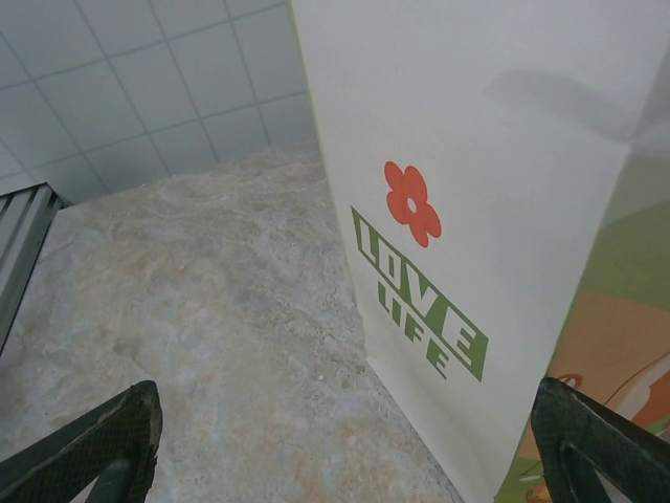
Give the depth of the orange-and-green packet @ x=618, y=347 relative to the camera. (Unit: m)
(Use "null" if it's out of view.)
0.096
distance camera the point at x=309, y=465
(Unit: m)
0.225
